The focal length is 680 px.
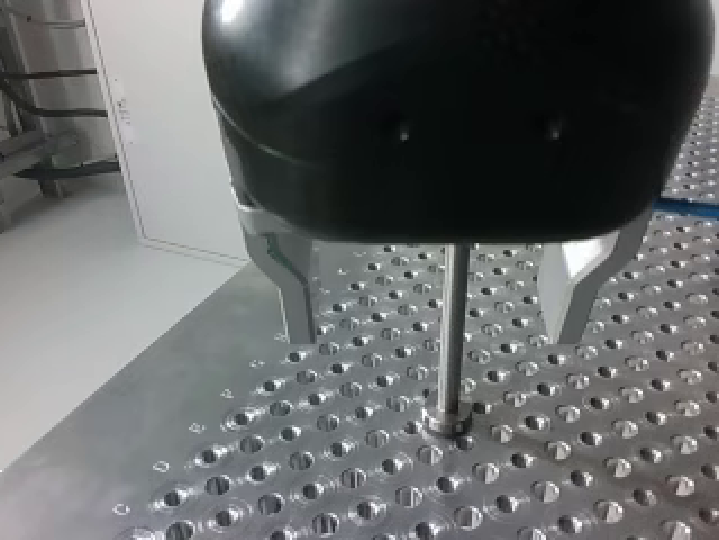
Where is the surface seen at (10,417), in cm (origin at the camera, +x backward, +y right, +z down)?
(-126.8, -63.9, 27.0)

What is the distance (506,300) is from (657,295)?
2.79 inches

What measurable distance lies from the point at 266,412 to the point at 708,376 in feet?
0.577

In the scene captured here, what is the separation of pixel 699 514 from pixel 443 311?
0.340 feet

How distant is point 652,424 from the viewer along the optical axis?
0.249 meters

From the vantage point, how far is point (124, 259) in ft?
5.678

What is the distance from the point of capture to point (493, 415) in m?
0.255

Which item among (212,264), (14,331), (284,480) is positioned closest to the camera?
(284,480)

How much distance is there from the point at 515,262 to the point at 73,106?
184.5cm

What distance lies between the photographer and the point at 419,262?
35.3 centimetres

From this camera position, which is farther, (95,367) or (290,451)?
(95,367)

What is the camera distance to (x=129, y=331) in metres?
1.475

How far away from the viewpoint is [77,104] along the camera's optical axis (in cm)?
191.1

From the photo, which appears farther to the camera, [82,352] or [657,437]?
[82,352]

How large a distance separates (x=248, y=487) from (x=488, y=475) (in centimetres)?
8.1

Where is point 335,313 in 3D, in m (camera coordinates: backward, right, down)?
(-0.315, -0.011, 0.020)

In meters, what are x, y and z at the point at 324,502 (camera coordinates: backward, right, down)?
(-0.222, -0.011, 0.076)

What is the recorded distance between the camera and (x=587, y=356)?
0.284 metres

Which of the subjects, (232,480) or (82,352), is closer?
(232,480)

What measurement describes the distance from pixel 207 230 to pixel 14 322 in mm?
466

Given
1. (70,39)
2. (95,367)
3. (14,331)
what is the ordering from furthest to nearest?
(70,39), (14,331), (95,367)

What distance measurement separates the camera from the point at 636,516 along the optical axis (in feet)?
0.704

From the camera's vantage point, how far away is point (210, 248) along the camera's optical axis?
5.585 ft
